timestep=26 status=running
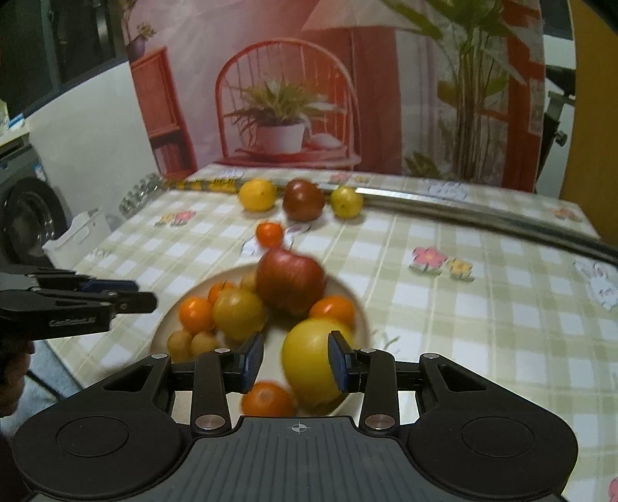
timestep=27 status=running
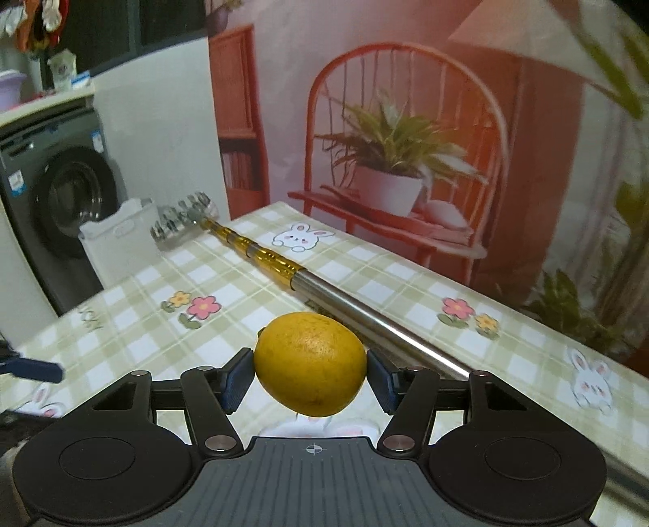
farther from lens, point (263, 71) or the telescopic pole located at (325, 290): point (263, 71)
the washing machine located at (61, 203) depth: 97cm
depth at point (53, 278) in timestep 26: 18cm
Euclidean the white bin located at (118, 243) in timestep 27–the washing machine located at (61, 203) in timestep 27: 43cm
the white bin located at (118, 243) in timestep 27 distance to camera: 98cm
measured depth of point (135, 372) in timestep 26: 8cm
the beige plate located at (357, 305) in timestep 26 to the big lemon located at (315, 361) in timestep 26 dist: 8cm
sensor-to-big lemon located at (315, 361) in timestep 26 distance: 18cm
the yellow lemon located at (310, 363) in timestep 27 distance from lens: 12cm
